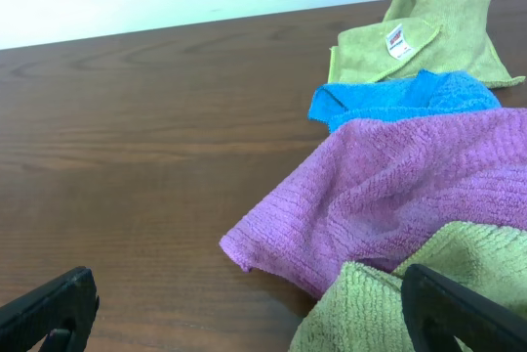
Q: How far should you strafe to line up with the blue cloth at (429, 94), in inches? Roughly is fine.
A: Right: 7 inches.
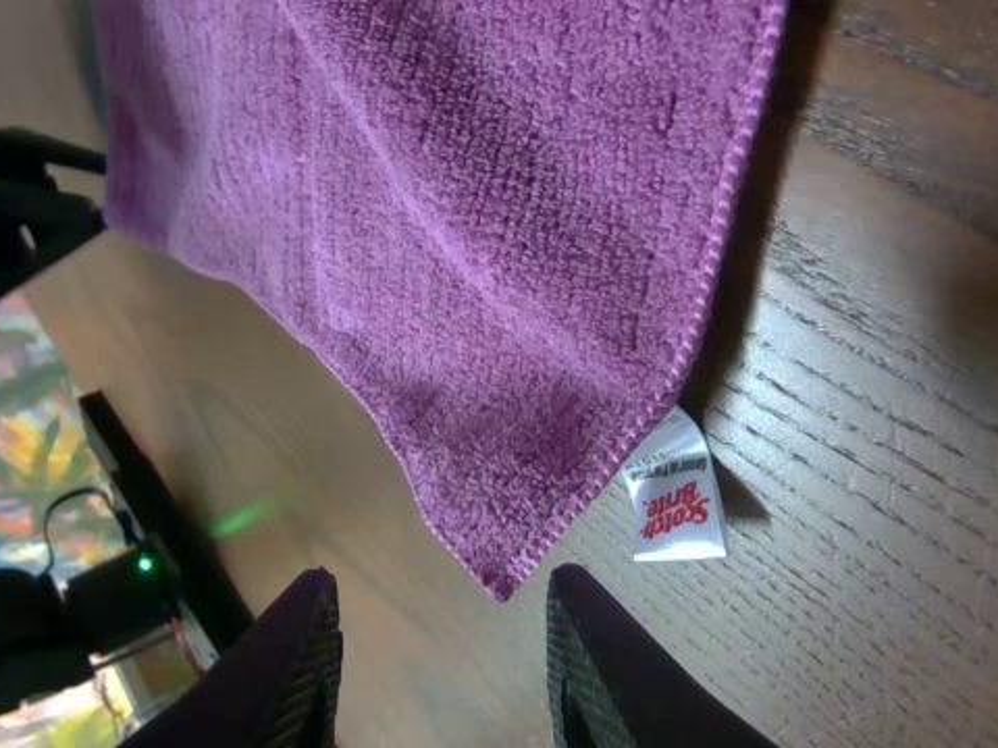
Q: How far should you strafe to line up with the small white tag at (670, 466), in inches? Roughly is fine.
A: Right: 2 inches.
